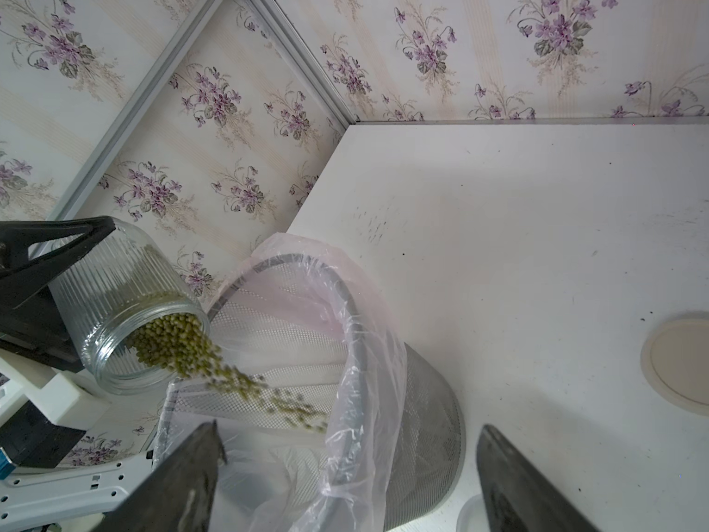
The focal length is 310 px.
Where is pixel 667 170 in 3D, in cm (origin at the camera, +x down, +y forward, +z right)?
(-10.9, 39.2, 38.1)

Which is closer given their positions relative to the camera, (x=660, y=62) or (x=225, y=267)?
(x=660, y=62)

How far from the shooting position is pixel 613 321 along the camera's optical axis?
358 millimetres

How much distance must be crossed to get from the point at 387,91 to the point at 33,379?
73.0cm

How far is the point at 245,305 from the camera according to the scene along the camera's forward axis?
335mm

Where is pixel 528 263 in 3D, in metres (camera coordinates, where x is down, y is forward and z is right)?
(-0.003, 0.435, 0.237)

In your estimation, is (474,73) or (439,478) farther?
(474,73)

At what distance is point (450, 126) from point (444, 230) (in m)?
0.231

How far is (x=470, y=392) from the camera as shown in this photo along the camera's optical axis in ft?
1.335

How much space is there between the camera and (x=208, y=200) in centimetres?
70.9

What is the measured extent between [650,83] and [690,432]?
1.310 ft

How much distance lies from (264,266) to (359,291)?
11.8cm

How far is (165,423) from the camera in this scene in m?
0.290

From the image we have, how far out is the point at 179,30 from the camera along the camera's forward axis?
0.570m

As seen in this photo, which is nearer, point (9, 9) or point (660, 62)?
point (660, 62)

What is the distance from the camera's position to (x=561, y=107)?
0.515 m

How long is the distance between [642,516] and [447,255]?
13.15 inches

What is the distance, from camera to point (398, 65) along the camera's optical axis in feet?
2.064

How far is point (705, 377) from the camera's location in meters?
0.302

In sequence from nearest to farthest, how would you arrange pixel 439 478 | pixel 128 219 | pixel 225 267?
pixel 439 478 → pixel 128 219 → pixel 225 267

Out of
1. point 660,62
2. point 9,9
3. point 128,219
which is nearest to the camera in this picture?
point 660,62

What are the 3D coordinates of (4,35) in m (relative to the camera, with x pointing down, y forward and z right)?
(-0.322, 0.447, -0.525)

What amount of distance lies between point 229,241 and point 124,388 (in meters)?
0.591
